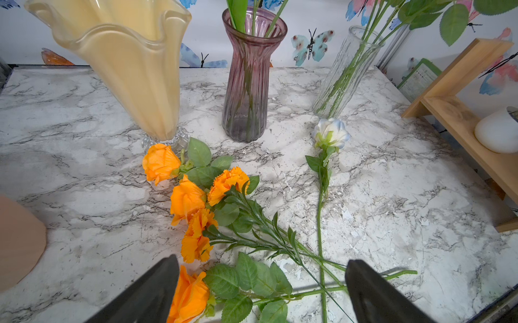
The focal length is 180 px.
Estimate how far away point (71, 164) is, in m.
0.33
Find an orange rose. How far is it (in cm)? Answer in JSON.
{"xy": [160, 160], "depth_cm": 31.0}
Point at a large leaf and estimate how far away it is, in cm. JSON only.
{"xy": [454, 20], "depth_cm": 28.3}
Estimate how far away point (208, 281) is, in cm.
24.6
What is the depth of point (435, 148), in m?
0.54
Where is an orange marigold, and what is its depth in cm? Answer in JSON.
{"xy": [232, 177], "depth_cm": 28.4}
